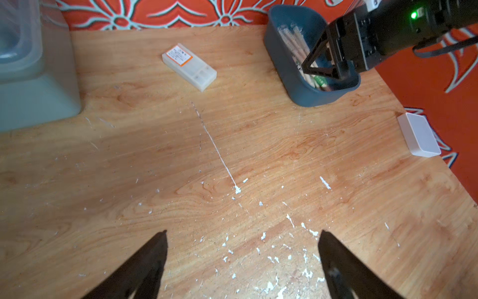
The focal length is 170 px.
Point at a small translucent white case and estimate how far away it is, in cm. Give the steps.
Position in the image: (189, 66)
Opposite edges: (168, 50), (211, 83)
Size in the image = sqrt((211 - 168)**2 + (83 - 50)**2) = 54 px
Physical size ~ 10.1 cm
Depth = focal length * physical size / size in the image = 170 * 10.1 / 54 = 31.8 cm
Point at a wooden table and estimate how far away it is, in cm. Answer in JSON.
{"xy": [129, 160], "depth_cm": 25.1}
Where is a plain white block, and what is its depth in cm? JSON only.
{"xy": [419, 134], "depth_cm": 41.8}
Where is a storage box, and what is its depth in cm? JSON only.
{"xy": [310, 95], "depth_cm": 33.5}
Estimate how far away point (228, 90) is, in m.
0.344
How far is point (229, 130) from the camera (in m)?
0.310
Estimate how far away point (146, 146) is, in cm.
26.4
